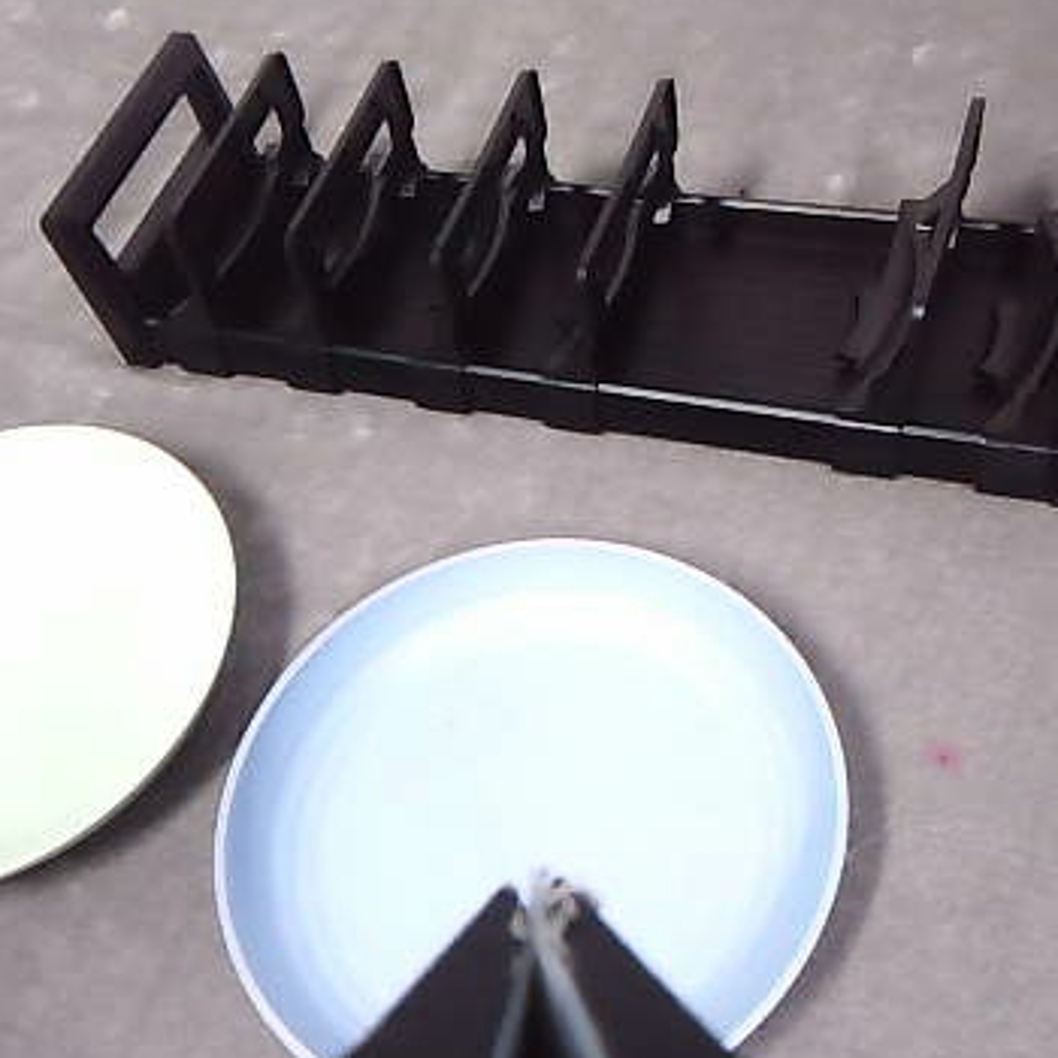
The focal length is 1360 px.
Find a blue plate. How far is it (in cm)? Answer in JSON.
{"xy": [548, 705], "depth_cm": 46.9}
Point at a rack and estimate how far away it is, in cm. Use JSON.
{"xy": [920, 340], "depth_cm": 50.4}
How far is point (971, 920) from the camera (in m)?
0.404
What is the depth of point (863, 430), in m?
0.478
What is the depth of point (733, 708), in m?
0.455
